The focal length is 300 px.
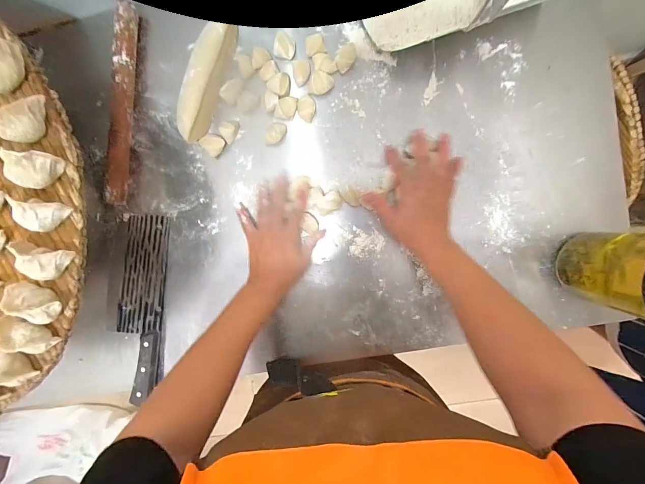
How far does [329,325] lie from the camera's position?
0.475m

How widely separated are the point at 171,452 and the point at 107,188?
1.248ft

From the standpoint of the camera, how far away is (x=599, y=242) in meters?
0.391

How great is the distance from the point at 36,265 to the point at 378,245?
0.404 m

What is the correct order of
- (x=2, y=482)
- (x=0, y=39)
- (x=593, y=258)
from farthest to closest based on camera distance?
(x=2, y=482)
(x=593, y=258)
(x=0, y=39)

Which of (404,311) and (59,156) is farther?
(404,311)

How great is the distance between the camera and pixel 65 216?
0.315 metres

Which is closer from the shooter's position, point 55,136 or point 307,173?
point 55,136

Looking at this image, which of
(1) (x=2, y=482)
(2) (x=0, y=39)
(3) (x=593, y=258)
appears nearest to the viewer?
(2) (x=0, y=39)

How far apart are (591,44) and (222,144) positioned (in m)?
0.548

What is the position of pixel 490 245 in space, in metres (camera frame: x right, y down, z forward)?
(0.249, 0.005, 0.445)

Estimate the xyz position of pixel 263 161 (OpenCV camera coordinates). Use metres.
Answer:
(-0.092, -0.124, 0.468)

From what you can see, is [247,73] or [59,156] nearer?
[59,156]

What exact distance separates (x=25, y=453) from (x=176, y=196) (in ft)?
5.694

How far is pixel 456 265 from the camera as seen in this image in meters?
0.371

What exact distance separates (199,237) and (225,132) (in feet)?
0.556

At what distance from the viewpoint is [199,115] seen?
0.438 metres

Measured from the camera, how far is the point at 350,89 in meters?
0.447

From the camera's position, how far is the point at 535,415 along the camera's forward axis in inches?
10.11

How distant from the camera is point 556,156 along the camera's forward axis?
43.2 centimetres

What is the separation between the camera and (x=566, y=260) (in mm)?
417

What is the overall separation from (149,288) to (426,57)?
0.549 metres

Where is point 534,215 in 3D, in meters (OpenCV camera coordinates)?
(0.311, -0.039, 0.441)
